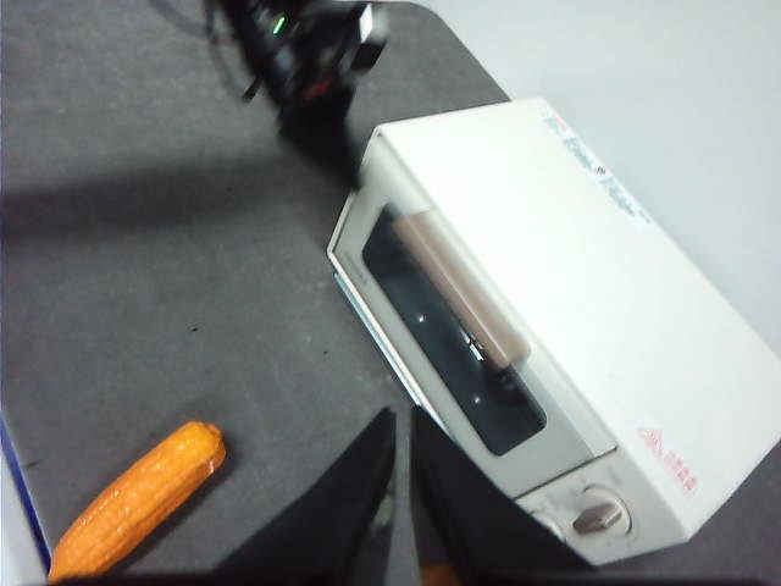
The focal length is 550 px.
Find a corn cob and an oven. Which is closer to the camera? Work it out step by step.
Corn cob: at (140, 495), depth ~ 37.9 cm
Oven: at (537, 244), depth ~ 42.0 cm
Comparison: 37.9 < 42.0
Closer to the camera: corn cob
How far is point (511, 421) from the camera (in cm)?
42.6
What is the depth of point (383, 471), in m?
0.095
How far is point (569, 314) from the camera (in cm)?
39.0
